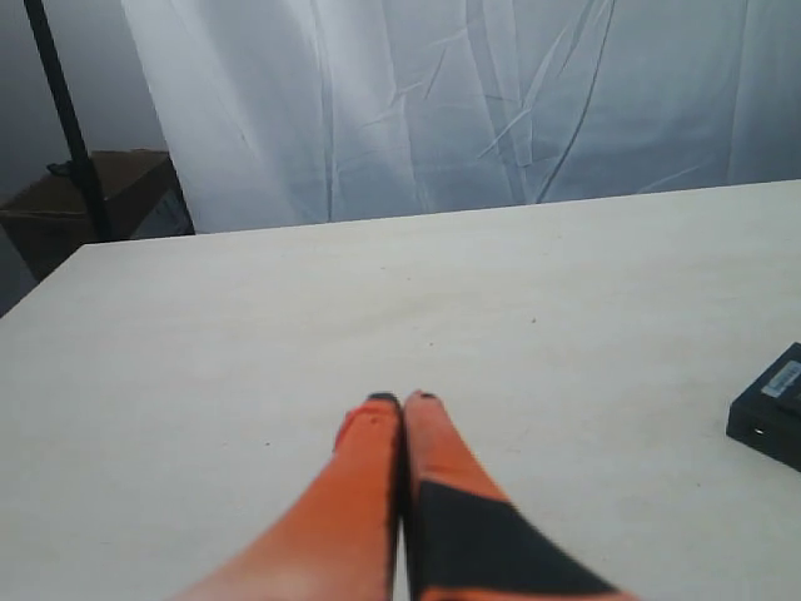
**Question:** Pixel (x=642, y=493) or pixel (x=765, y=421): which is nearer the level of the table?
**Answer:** Pixel (x=642, y=493) is lower.

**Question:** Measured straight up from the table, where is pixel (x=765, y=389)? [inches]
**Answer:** Its height is 1.1in.

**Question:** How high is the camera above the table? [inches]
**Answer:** It's 11.1in up.

